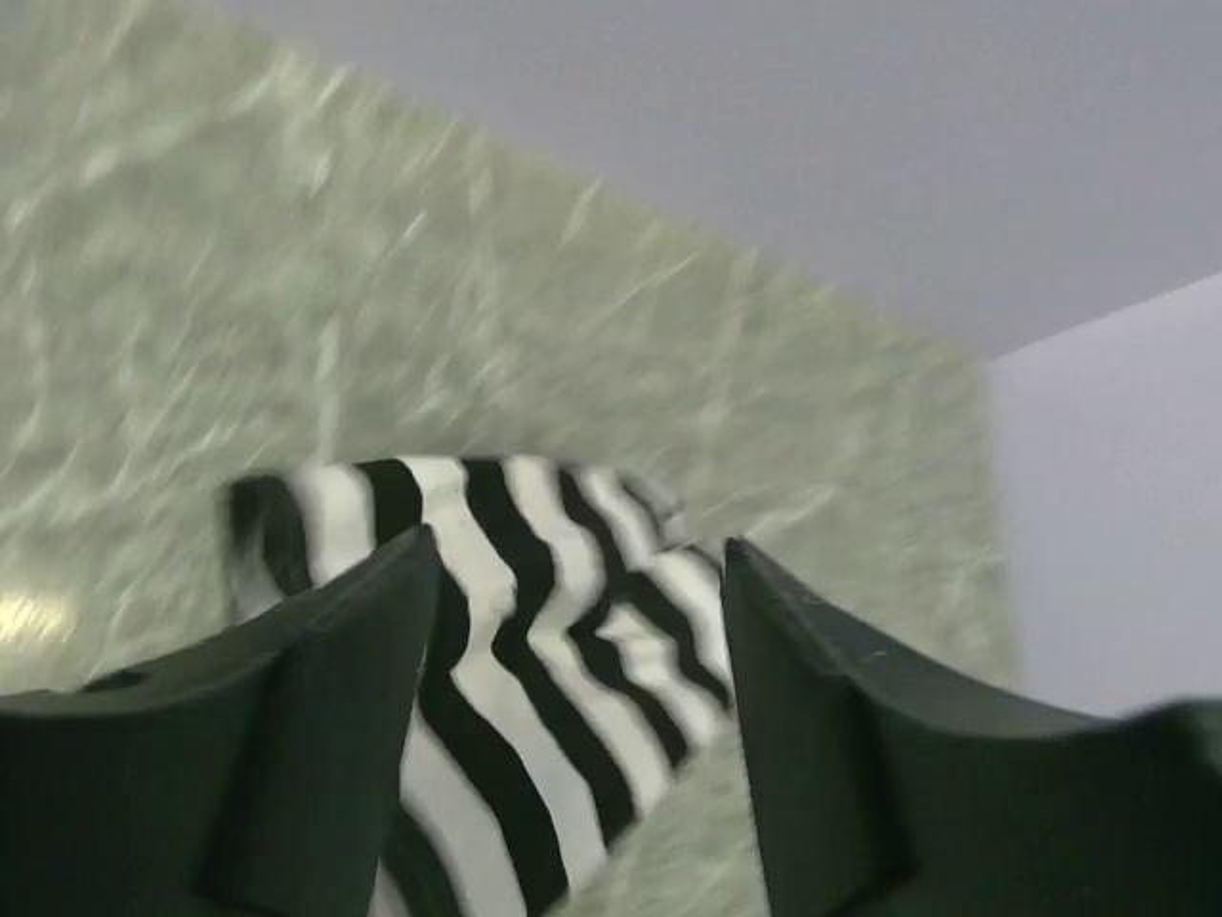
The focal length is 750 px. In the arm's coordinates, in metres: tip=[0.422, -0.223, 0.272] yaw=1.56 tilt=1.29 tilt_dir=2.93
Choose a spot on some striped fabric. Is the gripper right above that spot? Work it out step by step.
Striped fabric: at (575, 682)
Where the gripper would land: (279, 650)
Error right in the picture ≈ 0.156 m
Error up in the picture ≈ -0.007 m
Picture right, in the arm's axes = (cos(yaw), sin(yaw)) = (cos(1.56), sin(1.56)) = (0.011, 1.000)
Picture up, in the arm's axes = (-sin(yaw), cos(yaw)) = (-1.000, 0.011)
Move = error right * picture right + error up * picture up = 0.156 * (0.011, 1.000) + (-0.007) * (-1.000, 0.011) = (0.009, 0.156) m
Target = tip + move = (0.422, -0.223) + (0.009, 0.156) = (0.431, -0.067) m
Distance to move = sqrt(0.009^2 + 0.156^2) = 0.156 m
Lined up (within 0.02 m)? 0.156 >= 0.02, so no
